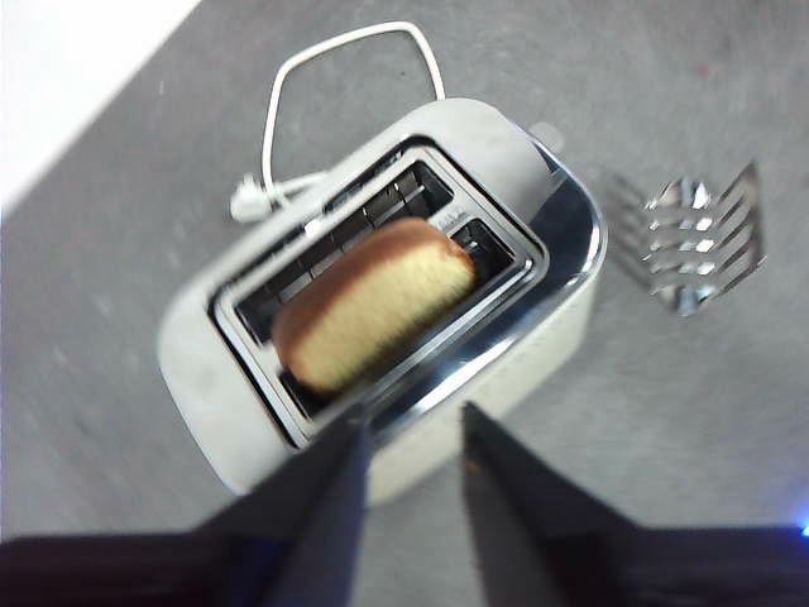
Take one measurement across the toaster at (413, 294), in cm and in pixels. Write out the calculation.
True size ≈ 24.4 cm
Edges: (206, 455), (571, 173)
Size in pixels = √((571 - 206)² + (455 - 173)²) = 461 px
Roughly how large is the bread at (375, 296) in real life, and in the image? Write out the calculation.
True size ≈ 10.6 cm
Edges: (286, 366), (450, 239)
Size in pixels = √((450 - 286)² + (366 - 239)²) = 207 px
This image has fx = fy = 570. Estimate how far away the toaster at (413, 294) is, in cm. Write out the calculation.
Distance from the camera = focal length · true size / size in pixels = 570 · 24.4 / 461 = 30.2 cm
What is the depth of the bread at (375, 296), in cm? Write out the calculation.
Distance from the camera = focal length · true size / size in pixels = 570 · 10.6 / 207 = 29.2 cm
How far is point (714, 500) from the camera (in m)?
0.404
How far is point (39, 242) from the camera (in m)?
0.621
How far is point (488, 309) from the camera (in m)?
0.292
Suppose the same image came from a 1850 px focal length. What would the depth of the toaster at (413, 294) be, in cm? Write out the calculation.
Distance from the camera = focal length · true size / size in pixels = 1850 · 24.4 / 461 = 97.9 cm
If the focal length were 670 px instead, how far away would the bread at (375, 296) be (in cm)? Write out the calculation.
Distance from the camera = focal length · true size / size in pixels = 670 · 10.6 / 207 = 34.3 cm
